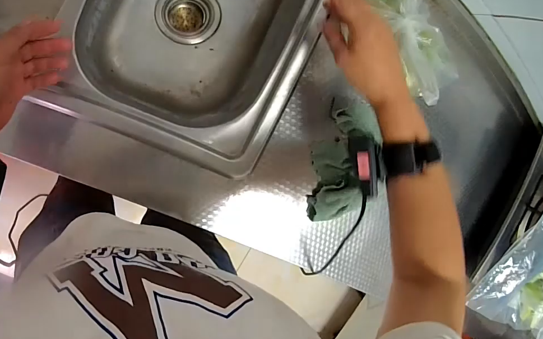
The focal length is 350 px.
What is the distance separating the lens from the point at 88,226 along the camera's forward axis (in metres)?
0.416

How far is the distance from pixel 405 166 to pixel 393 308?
5.64 inches

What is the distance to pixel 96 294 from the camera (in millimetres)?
212

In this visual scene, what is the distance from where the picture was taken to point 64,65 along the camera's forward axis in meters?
0.347

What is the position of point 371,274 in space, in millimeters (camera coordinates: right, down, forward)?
(195, 184, 608)

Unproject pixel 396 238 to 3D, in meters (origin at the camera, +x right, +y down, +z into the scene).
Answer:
(0.137, 0.065, 0.349)

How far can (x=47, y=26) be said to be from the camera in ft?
0.941

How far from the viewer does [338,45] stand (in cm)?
35.6

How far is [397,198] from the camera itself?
0.350m

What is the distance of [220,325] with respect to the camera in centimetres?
22.1

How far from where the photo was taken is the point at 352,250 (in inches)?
23.27

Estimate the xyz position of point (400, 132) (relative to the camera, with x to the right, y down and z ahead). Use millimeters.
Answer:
(135, -42, 336)

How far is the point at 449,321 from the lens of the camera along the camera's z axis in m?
0.278
